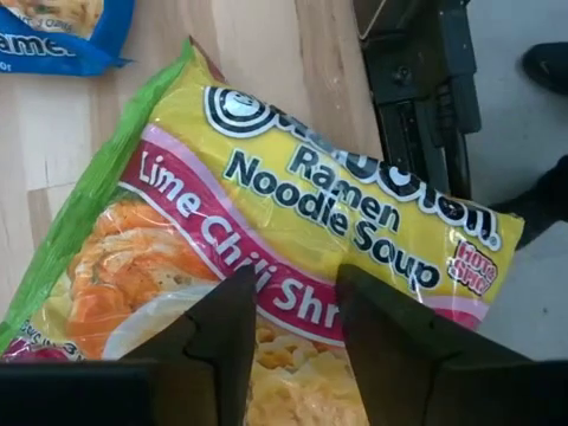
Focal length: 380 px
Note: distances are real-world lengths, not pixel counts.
Determine the distance from the spot at (339, 90) to the spot at (265, 407). Roughly is fine.
About 4 inches.
What is the depth value of the spot at (82, 264)? Roughly is fine.
About 4 inches.
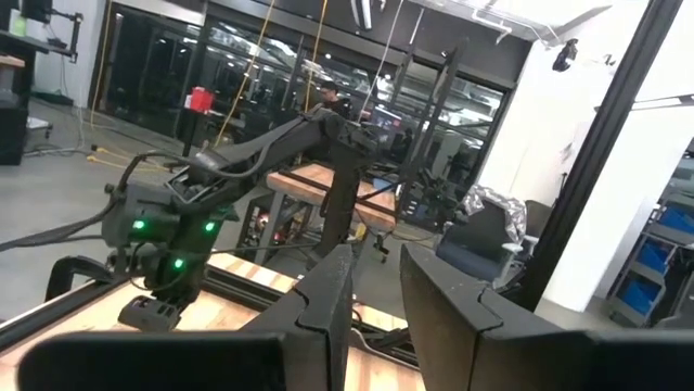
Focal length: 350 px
Determine the distance from the spot at (221, 32) to the spot at (126, 80). Roughly is fine.
About 63 inches.
What is the depth value of the spot at (126, 80)? Roughly is fine.
About 197 inches.
